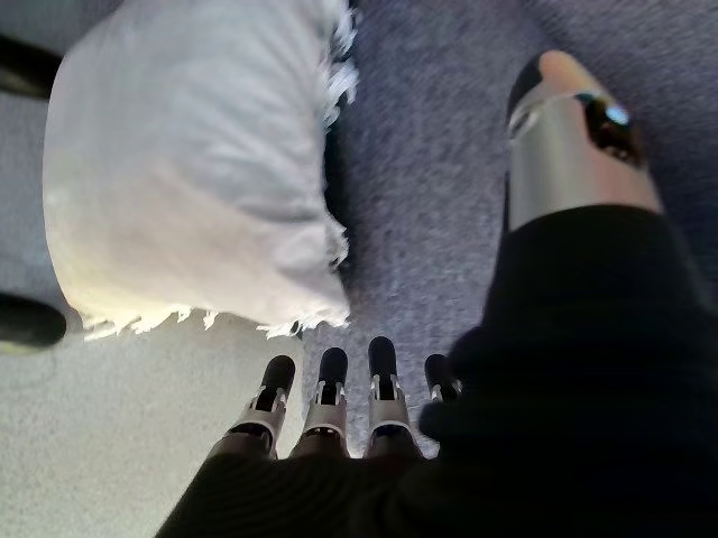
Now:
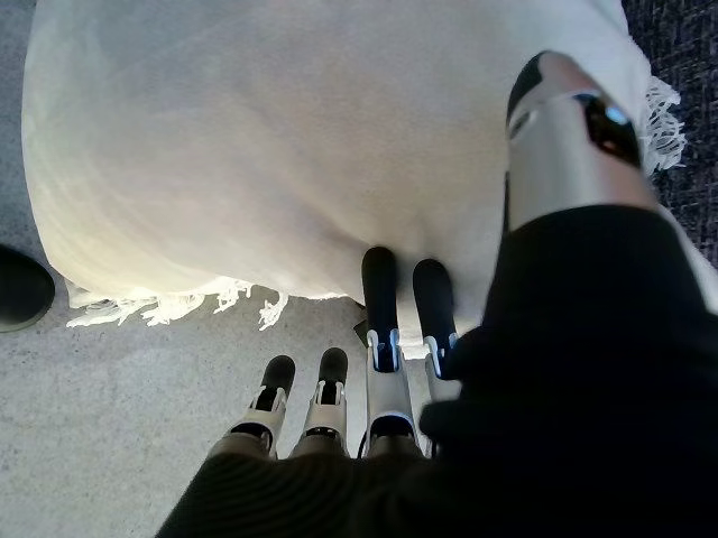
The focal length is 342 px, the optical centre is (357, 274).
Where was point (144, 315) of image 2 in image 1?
[132, 327]
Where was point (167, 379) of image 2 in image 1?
[152, 368]
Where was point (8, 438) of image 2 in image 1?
[55, 415]
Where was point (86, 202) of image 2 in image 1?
[105, 281]
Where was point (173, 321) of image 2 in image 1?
[152, 329]
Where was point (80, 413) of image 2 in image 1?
[98, 395]
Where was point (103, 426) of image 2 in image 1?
[114, 402]
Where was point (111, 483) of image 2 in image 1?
[124, 436]
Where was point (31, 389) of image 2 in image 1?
[66, 383]
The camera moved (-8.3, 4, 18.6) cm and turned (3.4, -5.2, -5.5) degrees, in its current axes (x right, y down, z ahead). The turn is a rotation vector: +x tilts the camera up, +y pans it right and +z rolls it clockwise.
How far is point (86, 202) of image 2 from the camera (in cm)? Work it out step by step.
Match in image 1: (105, 281)
Lens distortion: small
Corrected for the turn = (105, 281) rotated by (-3.4, 5.2, 5.5) degrees = (149, 279)
Parallax in y = 279 - 202 = 77 px
Pixels from centre = 279 - 274 = 5 px
Depth = (focal length * move down - pixels from centre * move ahead) / parallax = (342 * 4 - 5 * 18.6) / 77 = (1368 - 93) / 77 = 1275 / 77 = 16.6 cm
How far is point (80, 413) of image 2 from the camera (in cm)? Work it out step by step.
Match in image 1: (98, 395)
Lens distortion: small
Corrected for the turn = (98, 395) rotated by (-3.4, 5.2, 5.5) degrees = (129, 387)
Parallax in x = 129 - 80 = 49 px
Pixels from centre = 129 - 357 = -228 px
Depth = (focal length * move right - pixels from centre * move ahead) / parallax = (342 * (-8.3) - (-228) * 18.6) / 49 = (-2838.6 - (-4240.8)) / 49 = 1402.2 / 49 = 28.6 cm
